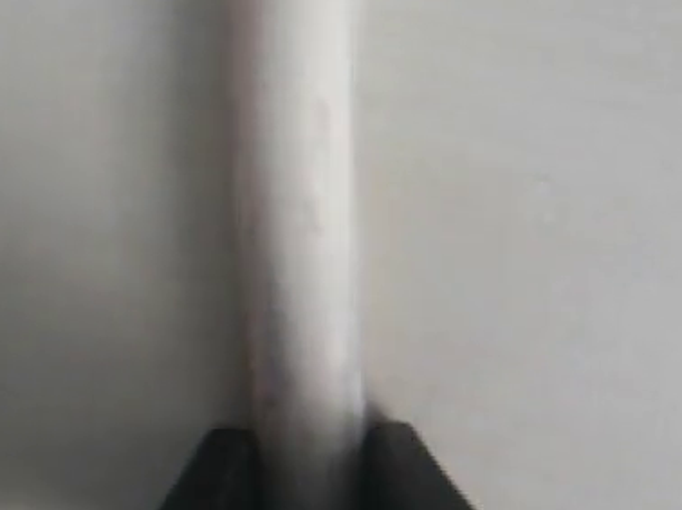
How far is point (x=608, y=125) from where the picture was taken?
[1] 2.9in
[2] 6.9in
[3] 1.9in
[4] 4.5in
[4]
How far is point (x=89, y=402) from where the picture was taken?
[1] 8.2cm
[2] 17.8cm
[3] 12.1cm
[3]
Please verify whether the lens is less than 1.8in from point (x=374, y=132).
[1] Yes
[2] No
[2]
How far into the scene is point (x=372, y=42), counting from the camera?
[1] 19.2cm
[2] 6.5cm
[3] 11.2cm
[3]
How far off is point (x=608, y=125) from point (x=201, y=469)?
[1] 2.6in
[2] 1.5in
[1]
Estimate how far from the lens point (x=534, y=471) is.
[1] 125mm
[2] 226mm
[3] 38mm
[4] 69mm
[1]
